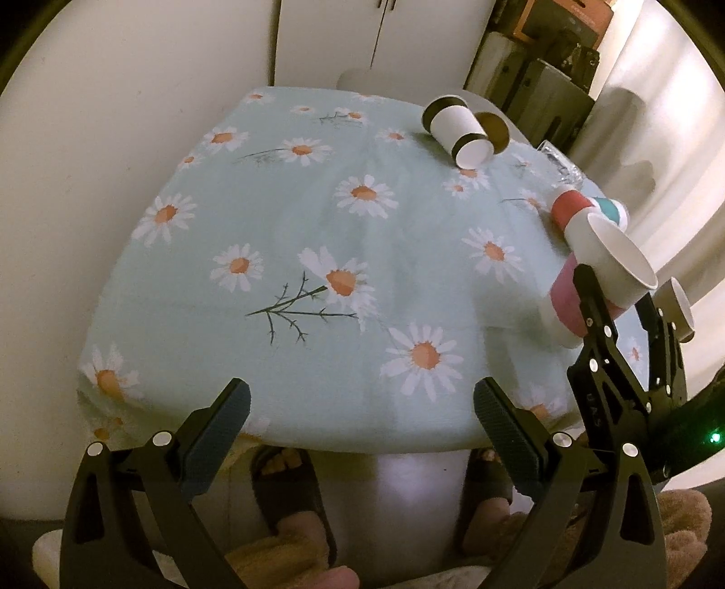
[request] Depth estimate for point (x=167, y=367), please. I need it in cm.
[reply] ~14.2 cm.
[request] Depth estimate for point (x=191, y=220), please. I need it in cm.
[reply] ~20.0 cm.
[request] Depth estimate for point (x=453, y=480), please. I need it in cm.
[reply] ~50.3 cm.
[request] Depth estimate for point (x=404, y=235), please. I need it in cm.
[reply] ~23.0 cm.
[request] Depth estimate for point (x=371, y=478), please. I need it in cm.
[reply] ~48.6 cm.
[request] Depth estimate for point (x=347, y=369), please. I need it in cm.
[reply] ~16.6 cm.
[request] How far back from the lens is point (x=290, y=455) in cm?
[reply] ~45.5 cm.
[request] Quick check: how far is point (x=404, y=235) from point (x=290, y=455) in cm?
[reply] ~44.3 cm.
